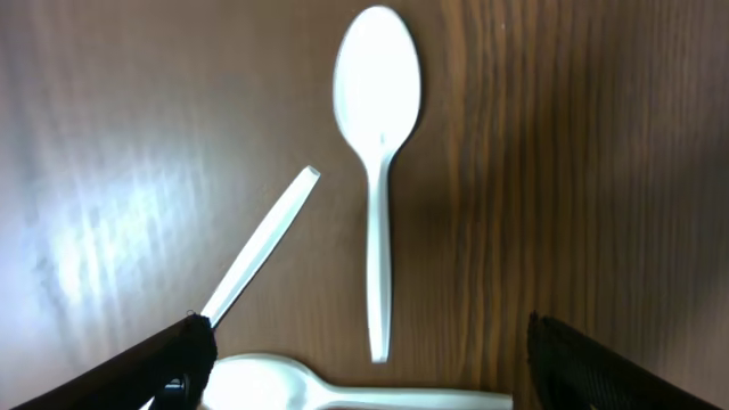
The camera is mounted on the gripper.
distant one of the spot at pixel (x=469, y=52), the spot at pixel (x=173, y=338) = The spot at pixel (x=469, y=52)
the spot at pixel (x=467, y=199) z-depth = 0.193 meters
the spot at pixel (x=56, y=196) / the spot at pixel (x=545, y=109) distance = 0.241 meters
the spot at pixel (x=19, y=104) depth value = 0.160 meters
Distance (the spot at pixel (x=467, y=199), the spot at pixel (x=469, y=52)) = 0.073 meters
